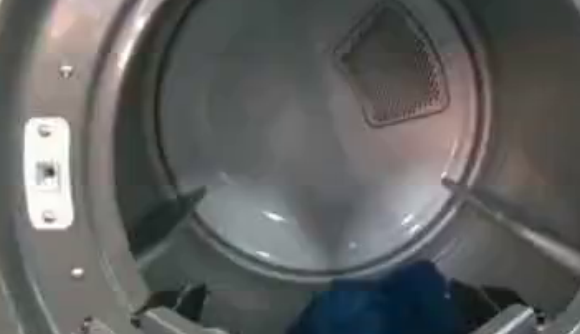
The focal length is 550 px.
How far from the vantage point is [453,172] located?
0.495ft

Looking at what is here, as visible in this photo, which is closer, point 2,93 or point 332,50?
point 2,93

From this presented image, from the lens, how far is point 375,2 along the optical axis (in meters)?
0.14

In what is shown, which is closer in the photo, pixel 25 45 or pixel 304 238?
pixel 25 45

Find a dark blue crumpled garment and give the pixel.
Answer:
(382, 306)

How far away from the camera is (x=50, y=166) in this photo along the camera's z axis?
0.199 ft

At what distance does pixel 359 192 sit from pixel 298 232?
0.02 metres

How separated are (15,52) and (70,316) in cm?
3.0

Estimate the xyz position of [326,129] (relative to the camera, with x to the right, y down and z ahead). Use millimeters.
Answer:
(10, -11, 154)

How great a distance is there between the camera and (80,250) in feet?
0.20

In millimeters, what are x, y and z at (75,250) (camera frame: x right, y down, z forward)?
(-24, 9, 62)

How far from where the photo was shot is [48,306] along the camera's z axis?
6.2cm

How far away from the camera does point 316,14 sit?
145mm

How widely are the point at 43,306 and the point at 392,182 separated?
109 millimetres

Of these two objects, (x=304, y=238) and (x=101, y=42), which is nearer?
(x=101, y=42)

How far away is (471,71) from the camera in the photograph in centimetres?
14.5

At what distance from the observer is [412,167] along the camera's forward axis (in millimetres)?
153

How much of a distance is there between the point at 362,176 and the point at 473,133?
0.03m
